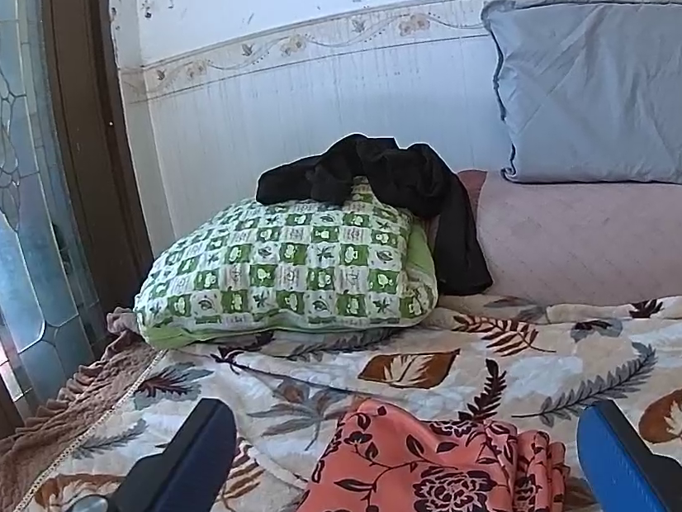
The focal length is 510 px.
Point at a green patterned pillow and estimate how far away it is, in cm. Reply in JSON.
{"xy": [303, 266], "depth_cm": 77.5}
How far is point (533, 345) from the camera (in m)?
0.75
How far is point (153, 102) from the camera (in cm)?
127.1
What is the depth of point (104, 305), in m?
1.18
